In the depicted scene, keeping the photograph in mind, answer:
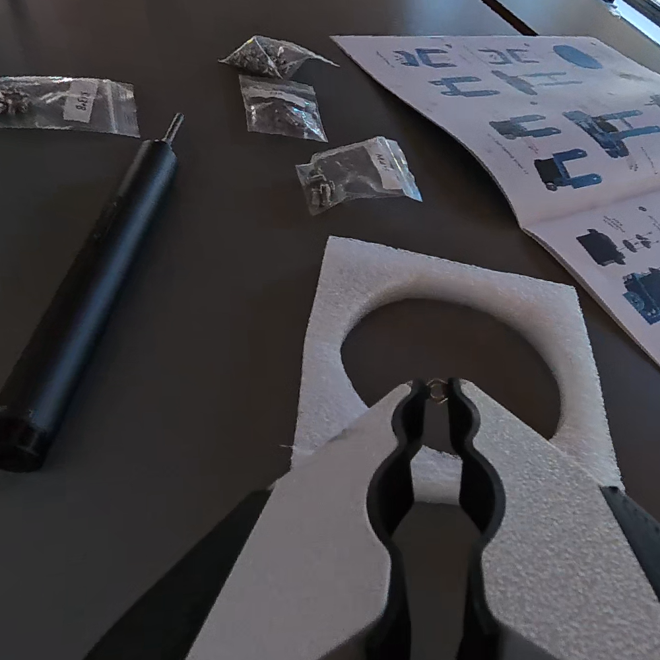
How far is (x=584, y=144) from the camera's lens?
13.54 inches

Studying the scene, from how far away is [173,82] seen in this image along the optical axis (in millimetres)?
335

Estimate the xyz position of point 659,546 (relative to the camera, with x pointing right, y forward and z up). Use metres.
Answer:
(0.051, 0.069, -0.033)

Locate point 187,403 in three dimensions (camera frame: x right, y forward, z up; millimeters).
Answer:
(-46, 194, -27)

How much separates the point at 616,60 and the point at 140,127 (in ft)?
1.38

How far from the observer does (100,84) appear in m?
0.32

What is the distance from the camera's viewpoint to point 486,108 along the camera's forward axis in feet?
1.19

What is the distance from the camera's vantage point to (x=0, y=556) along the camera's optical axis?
0.15 m

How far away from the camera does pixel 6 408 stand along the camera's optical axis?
6.67 inches

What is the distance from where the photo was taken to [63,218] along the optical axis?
0.25 metres

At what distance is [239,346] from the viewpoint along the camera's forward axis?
0.701ft

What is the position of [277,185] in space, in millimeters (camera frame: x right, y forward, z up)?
(-20, 286, 66)

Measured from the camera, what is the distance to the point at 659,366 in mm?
233
